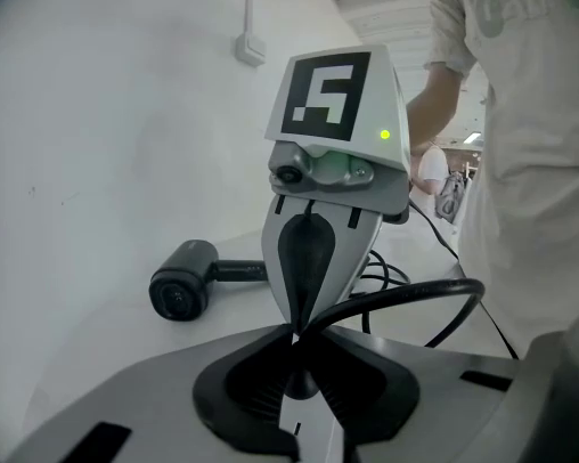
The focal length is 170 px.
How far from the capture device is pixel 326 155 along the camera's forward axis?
0.098 m

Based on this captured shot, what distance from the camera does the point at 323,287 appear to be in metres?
0.103

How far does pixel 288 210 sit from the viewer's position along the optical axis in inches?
5.05

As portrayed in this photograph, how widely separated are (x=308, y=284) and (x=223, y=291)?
0.544 ft

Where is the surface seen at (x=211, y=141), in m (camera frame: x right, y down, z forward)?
(-0.196, -0.224, 0.388)

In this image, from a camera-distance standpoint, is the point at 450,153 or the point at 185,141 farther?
the point at 450,153

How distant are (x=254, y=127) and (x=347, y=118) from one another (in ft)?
1.661

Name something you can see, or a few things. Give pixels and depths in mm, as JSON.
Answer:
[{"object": "black hair dryer", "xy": [185, 283], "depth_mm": 163}]

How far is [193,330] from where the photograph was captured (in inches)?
6.63

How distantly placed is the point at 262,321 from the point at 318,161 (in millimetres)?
178

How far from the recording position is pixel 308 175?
104 mm

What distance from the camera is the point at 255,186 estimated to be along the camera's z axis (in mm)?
524

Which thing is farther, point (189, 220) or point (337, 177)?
point (189, 220)

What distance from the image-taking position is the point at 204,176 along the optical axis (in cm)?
39.0

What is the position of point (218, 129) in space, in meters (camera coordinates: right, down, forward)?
(-0.185, -0.264, 0.395)

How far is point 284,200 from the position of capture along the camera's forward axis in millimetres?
132

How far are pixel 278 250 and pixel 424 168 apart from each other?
5.086ft

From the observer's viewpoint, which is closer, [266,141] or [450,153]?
[266,141]
